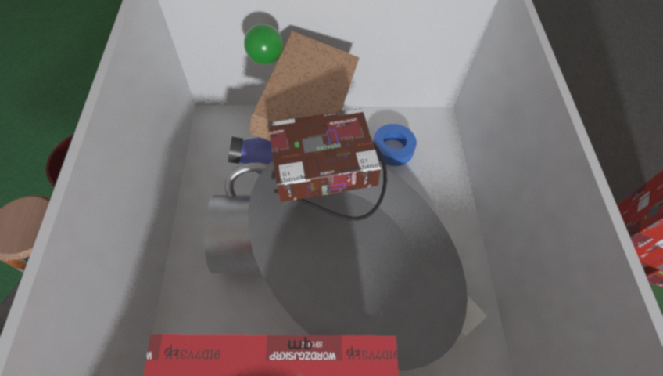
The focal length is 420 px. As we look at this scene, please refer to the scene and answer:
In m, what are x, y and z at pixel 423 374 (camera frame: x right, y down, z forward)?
(0.097, 0.196, 0.444)

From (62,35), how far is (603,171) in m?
2.139

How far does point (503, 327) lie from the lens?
0.470 metres

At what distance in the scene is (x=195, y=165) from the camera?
566mm

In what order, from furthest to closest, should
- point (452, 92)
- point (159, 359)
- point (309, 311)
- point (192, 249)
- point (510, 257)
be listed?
point (452, 92), point (192, 249), point (510, 257), point (309, 311), point (159, 359)

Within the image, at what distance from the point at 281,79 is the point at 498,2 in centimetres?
26.4

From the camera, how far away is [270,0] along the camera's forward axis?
0.475 m

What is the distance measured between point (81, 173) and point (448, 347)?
1.121 ft

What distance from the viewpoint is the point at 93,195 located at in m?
0.333

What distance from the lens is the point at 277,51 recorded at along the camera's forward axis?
1.504 feet

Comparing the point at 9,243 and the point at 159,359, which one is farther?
the point at 9,243

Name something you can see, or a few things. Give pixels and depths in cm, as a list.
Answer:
- plate (362, 266): 41.8 cm
- ball (263, 44): 44.6 cm
- box (323, 154): 37.3 cm

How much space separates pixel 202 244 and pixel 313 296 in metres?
0.206

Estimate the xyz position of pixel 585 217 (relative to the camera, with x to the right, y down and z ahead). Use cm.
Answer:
(19.7, 2.3, 32.8)

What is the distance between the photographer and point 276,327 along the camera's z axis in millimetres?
463

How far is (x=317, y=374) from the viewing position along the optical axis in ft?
0.940

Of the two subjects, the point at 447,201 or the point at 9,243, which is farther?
the point at 447,201

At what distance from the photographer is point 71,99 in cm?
169.3
